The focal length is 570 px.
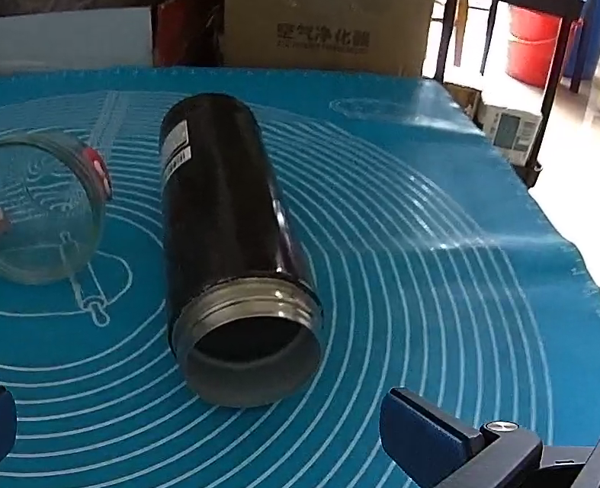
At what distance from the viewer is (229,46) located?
24.60 inches

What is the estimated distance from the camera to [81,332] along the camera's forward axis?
0.263m

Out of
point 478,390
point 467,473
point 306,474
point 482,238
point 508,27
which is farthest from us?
point 508,27

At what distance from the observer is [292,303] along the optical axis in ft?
0.703

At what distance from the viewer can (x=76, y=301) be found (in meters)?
0.281

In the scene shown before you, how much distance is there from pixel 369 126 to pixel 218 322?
325mm

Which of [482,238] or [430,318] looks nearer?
[430,318]

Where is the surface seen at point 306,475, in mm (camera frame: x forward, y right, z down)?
(216, 4, 93)

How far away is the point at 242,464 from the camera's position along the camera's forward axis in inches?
8.56

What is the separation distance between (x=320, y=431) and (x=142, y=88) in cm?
39.6

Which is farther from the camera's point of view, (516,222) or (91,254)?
(516,222)

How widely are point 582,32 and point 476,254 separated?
216.8 cm

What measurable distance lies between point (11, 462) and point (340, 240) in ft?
0.730

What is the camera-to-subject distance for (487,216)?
38.9 centimetres

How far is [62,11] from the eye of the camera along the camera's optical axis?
53.6cm

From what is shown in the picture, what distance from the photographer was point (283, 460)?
22.1 cm

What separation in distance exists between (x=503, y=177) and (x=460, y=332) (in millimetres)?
195

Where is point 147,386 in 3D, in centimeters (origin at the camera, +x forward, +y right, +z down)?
(24.4, -6.7, 6.4)

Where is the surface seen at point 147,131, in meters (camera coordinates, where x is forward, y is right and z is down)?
(0.442, -0.121, -0.092)

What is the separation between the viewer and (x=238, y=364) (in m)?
0.225

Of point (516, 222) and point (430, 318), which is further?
point (516, 222)

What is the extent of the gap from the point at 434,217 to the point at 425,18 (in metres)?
0.337

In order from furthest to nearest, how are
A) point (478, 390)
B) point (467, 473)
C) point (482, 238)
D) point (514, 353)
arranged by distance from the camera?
point (482, 238), point (514, 353), point (478, 390), point (467, 473)
